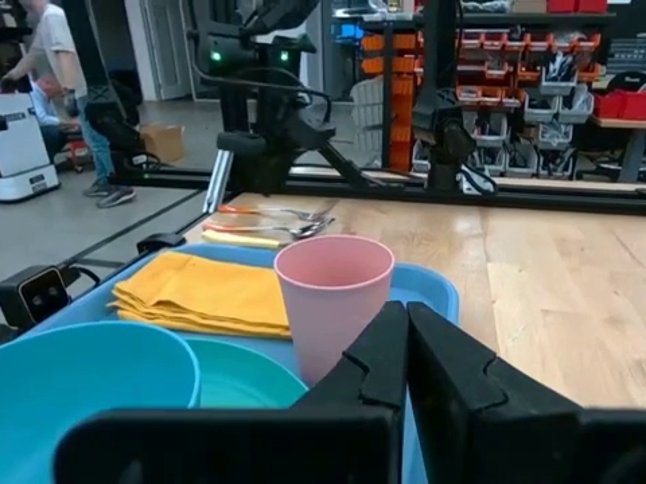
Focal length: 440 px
camera to the cup located at <335, 303> distance pls Answer: around 271mm
What's the depth of pixel <81, 377> in this frame? Answer: around 281mm
how far between the cup located at <335, 303> and pixel <39, 441> Answer: around 196mm
What's the distance between pixel <81, 377> and pixel <327, 23>? Answer: around 4860mm
nearer the camera? pixel <327, 23> or pixel <634, 209> Answer: pixel <634, 209>
Is it pixel <109, 328> or pixel <124, 58> that's closer to the camera? Answer: pixel <109, 328>
